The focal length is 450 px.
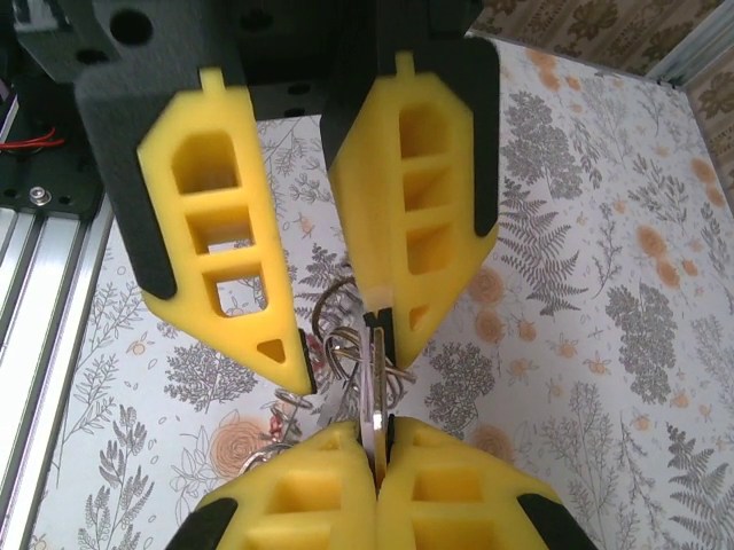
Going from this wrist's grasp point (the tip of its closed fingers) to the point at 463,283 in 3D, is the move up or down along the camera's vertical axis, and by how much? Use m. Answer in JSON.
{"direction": "up", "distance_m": 0.034}

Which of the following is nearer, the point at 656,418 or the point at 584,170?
the point at 656,418

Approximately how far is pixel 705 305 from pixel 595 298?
15.2cm

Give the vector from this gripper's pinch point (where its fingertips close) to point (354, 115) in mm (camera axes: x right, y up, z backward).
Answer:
(-5, 72, -8)

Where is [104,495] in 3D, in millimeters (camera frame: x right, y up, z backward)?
(-166, -138, -276)

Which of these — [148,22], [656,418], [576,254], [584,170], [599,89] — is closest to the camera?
[148,22]

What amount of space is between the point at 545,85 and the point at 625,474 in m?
0.457

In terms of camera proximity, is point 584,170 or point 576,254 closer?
point 576,254

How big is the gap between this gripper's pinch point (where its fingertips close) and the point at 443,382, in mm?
289

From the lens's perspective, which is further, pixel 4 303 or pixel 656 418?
pixel 656 418

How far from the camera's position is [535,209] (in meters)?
0.479

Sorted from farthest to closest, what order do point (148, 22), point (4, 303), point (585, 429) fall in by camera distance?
point (585, 429)
point (4, 303)
point (148, 22)

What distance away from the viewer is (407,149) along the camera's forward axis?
99 mm

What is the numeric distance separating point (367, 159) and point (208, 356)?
0.270 metres

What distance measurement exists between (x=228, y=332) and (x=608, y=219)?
520mm

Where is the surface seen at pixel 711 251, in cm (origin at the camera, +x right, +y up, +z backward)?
(41.4, 2.8, -53.6)

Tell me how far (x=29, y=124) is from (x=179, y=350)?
21.5 centimetres

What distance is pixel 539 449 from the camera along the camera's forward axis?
37.2 cm

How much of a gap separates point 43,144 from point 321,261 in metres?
0.232

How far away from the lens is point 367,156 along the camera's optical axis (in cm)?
9.8

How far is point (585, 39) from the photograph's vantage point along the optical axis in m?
0.676

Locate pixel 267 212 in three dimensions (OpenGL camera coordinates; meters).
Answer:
(-0.019, 0.011, -0.081)

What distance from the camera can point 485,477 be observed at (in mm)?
67

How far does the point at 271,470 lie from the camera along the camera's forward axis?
0.231 ft

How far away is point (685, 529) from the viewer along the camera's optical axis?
381mm

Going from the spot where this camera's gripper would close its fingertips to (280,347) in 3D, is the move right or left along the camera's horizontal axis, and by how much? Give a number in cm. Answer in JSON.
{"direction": "left", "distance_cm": 2.0}

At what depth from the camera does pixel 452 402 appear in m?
0.366
